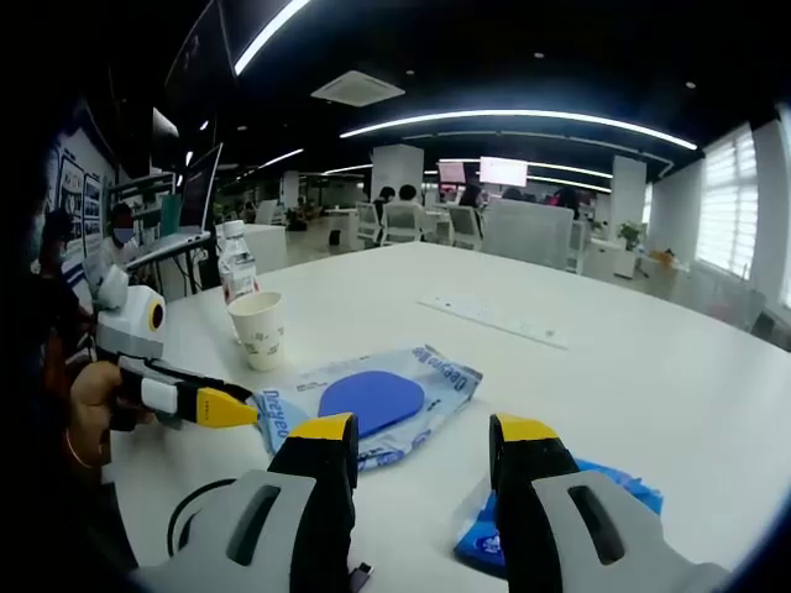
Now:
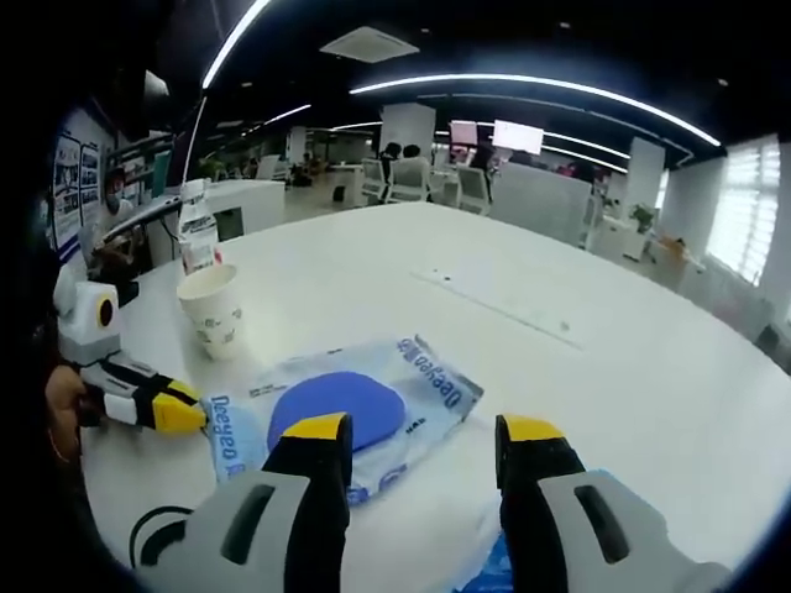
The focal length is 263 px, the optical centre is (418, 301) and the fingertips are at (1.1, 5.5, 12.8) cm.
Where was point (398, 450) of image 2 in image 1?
[421, 423]
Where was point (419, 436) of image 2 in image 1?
[437, 412]
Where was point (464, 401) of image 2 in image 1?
[469, 385]
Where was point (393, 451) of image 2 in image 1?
[418, 424]
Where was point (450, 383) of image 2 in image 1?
[457, 372]
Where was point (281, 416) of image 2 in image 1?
[326, 405]
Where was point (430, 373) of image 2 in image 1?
[441, 368]
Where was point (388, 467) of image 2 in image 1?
[416, 433]
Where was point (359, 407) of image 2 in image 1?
[387, 395]
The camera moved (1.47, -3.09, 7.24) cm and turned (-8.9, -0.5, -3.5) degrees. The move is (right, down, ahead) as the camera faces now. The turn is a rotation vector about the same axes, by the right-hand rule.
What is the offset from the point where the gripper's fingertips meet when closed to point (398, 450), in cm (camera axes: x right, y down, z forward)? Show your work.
Match in image 1: (421, 423)
Lens distortion: too large to triangulate
Estimated depth ≈ 16.1 cm
Right of the camera ≈ -1.4 cm
Down from the camera ≈ 10.4 cm
Offset = (right, down, depth) - fingertips = (-1.4, 10.4, 16.1) - (1.1, 5.5, 12.8) = (-2.5, 4.9, 3.3) cm
Is that point where the fingertips would close? no
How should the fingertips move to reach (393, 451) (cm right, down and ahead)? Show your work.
Match in image 1: (418, 424)
Lens distortion: too large to triangulate
Estimated depth ≈ 15.9 cm
Right of the camera ≈ -1.7 cm
Down from the camera ≈ 10.4 cm
Offset = (right, down, depth) - fingertips = (-1.7, 10.4, 15.9) - (1.1, 5.5, 12.8) = (-2.8, 4.9, 3.1) cm
Is that point where the fingertips would close? no
